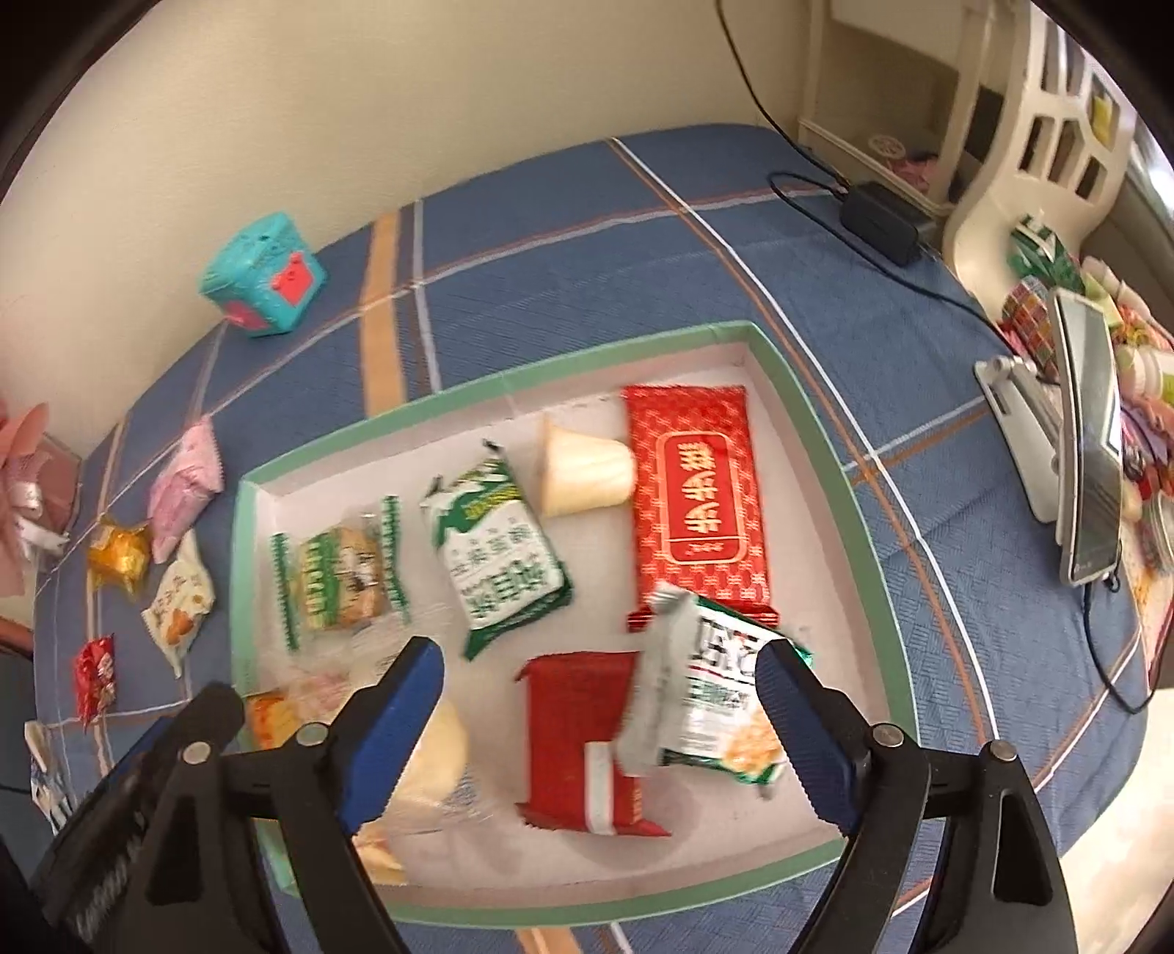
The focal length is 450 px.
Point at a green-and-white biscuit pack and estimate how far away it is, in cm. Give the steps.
Pixel: (503, 547)
Endpoints: (447, 486), (522, 625)
Size in the image = √((522 − 447)² + (625 − 486)²) = 158 px
True size ≈ 6.4 cm
Distance = focal length × true size ÷ size in the image = 450 × 6.4 ÷ 158 = 18.2 cm
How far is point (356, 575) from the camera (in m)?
0.178
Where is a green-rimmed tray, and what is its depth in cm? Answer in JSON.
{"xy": [808, 412], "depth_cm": 17.3}
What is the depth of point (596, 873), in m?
0.145
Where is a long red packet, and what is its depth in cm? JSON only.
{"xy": [694, 485], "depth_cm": 18.4}
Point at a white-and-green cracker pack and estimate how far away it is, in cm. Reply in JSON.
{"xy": [709, 698], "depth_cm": 12.6}
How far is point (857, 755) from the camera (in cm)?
6.1
